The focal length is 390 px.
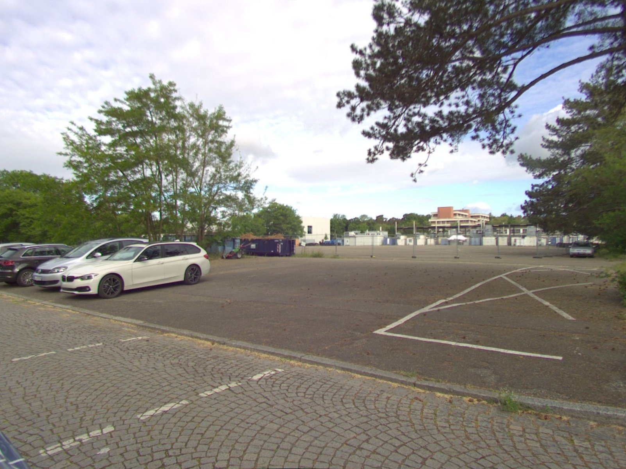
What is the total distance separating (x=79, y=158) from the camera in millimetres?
18046

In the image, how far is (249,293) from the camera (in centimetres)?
1065

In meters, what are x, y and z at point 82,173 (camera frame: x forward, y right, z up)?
(19.63, -11.93, 3.07)

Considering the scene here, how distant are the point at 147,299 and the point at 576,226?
48.8m

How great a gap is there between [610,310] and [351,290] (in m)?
5.63

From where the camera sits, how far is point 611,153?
31.4 metres

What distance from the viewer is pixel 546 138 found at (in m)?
44.0

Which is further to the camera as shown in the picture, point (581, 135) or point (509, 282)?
point (581, 135)

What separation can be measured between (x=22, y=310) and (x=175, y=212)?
15598 millimetres

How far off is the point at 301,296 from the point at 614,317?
632 cm

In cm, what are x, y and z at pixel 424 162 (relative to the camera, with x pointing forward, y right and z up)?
(1189, 333, 210)

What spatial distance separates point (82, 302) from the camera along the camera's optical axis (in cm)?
1002

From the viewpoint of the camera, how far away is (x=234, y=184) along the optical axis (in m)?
25.9

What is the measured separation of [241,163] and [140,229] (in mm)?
8393

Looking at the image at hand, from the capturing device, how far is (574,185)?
35097mm

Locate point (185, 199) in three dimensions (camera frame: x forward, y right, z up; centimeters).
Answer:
(2370, -790, 208)

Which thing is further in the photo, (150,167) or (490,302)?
(150,167)

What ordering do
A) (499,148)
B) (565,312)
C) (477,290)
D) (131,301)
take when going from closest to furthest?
(565,312), (131,301), (477,290), (499,148)

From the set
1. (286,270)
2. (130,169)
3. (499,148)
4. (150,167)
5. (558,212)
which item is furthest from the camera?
(558,212)

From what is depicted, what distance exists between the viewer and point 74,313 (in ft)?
29.3

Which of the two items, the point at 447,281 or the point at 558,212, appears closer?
the point at 447,281

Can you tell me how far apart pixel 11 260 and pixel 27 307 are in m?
4.66

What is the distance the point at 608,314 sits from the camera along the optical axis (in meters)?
7.35
